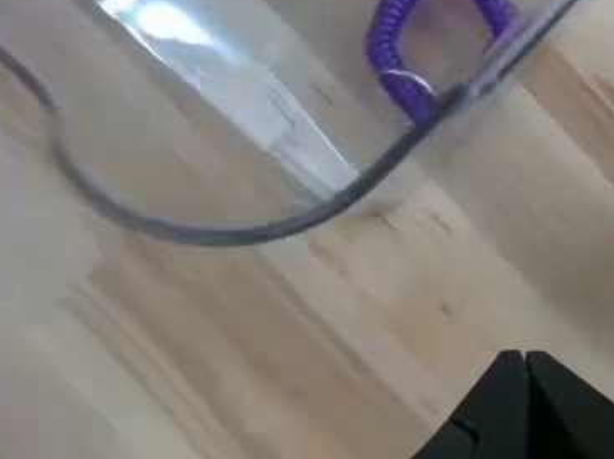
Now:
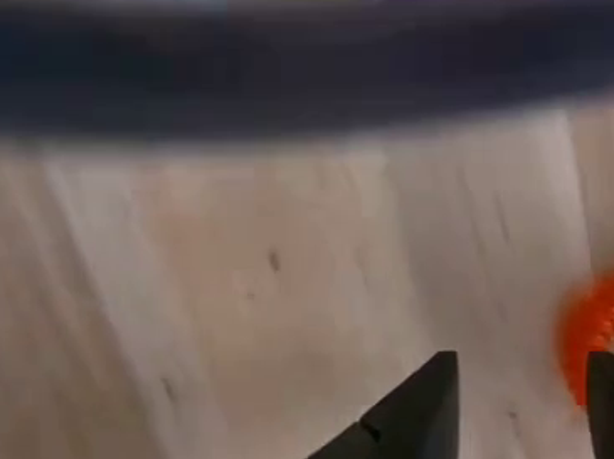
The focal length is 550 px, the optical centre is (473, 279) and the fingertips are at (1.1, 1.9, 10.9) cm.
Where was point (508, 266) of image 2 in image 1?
[579, 240]
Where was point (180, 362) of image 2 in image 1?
[425, 387]
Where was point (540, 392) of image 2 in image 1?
out of view
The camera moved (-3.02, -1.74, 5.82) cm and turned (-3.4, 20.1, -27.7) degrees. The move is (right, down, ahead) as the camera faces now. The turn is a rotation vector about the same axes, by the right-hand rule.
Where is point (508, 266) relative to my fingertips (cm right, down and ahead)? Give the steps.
Match in image 1: (579, 240)
Lens distortion: small
Without the rotation = (579, 240) rotated by (3.4, -20.1, 27.7) degrees = (405, 216)
Parallax in x = 405 − 508 = -103 px
Pixels from centre = 405 − 473 = -68 px
Depth = (focal length × move right − pixels from centre × move ahead) / parallax = (550 × (-3.02) − (-68) × 5.82) / (-103) = (-1661 − (-395.76)) / (-103) = -1265.24 / (-103) = 12.3 cm
Right of the camera = (x − centre x) × depth / focal length = (508 − 473) × 12.3 / 550 = 0.8 cm
Down from the camera = (y − centre y) × depth / focal length = (266 − 279) × 12.3 / 550 = -0.3 cm
Offset = (right, down, depth) − fingertips = (0.8, -0.3, 12.3) − (1.1, 1.9, 10.9) = (-0.3, -2.2, 1.4) cm
Between the fingers? no
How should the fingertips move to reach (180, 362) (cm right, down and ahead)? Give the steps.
Match in image 1: (425, 387)
Lens distortion: small
Without the rotation = (425, 387) rotated by (3.4, -20.1, 27.7) degrees = (181, 277)
Parallax in y = 277 − 362 = -85 px
Pixels from centre = 277 − 279 = -2 px
Depth = (focal length × move down − pixels from centre × move ahead) / parallax = (550 × (-1.74) − (-2) × 5.82) / (-85) = (-957 − (-11.64)) / (-85) = -945.36 / (-85) = 11.1 cm
Right of the camera = (x − centre x) × depth / focal length = (180 − 473) × 11.1 / 550 = -5.9 cm
Down from the camera = (y − centre y) × depth / focal length = (362 − 279) × 11.1 / 550 = 1.7 cm
Offset = (right, down, depth) − fingertips = (-5.9, 1.7, 11.1) − (1.1, 1.9, 10.9) = (-7.0, -0.2, 0.2) cm
Between the fingers? no
